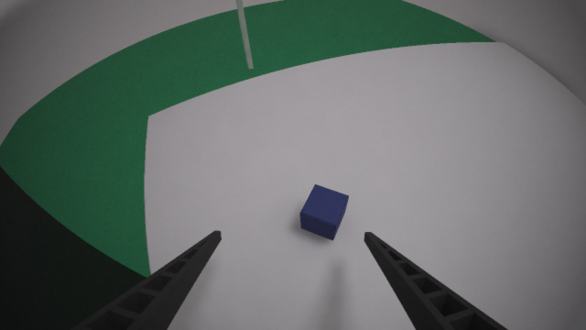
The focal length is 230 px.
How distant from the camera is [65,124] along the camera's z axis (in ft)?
5.318

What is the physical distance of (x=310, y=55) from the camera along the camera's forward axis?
1.820 metres

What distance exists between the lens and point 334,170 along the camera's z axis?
21.7 centimetres

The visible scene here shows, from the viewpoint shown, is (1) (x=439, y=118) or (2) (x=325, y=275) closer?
(2) (x=325, y=275)

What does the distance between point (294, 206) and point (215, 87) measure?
1.606 metres

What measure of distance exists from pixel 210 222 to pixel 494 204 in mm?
276

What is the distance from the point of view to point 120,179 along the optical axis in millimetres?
1065

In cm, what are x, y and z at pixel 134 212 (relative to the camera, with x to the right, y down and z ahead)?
(-75.7, 22.5, 92.4)

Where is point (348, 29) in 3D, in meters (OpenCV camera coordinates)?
(0.626, -1.526, 2.295)

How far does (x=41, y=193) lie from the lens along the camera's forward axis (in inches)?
40.36

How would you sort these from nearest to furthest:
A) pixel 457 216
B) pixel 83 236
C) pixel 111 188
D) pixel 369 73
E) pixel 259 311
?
1. pixel 259 311
2. pixel 457 216
3. pixel 369 73
4. pixel 83 236
5. pixel 111 188

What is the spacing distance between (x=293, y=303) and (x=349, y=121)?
199 millimetres

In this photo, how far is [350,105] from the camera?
281 mm

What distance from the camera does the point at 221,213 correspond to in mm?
194

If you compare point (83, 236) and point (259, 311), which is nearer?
point (259, 311)

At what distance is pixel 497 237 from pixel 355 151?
6.68 inches

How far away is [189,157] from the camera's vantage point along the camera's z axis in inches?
9.49
